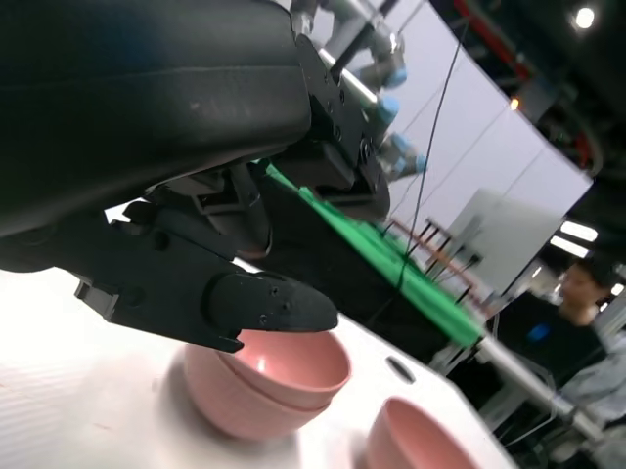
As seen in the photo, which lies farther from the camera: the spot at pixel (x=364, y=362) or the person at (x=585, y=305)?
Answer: person at (x=585, y=305)
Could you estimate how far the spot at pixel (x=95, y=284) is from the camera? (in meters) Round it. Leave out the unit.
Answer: 0.08
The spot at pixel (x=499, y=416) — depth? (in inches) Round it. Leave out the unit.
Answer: 60
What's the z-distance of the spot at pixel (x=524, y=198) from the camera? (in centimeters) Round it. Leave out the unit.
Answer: 274
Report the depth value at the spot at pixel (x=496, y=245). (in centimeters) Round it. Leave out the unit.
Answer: 172
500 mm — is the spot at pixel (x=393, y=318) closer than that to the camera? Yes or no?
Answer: no
